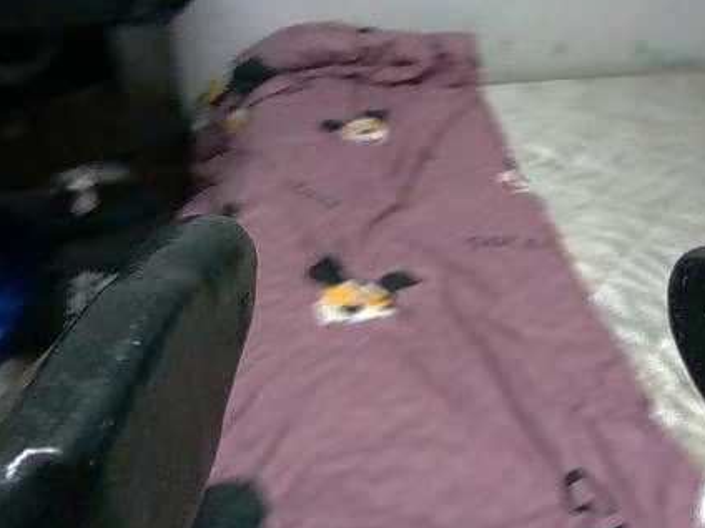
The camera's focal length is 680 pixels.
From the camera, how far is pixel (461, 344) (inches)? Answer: 26.4 in
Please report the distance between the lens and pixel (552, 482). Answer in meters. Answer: 0.519 m
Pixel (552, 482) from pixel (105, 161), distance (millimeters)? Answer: 815 mm
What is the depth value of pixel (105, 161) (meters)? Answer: 1.053 m
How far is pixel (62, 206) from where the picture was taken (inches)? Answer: 42.4 in
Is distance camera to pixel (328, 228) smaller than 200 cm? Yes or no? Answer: yes
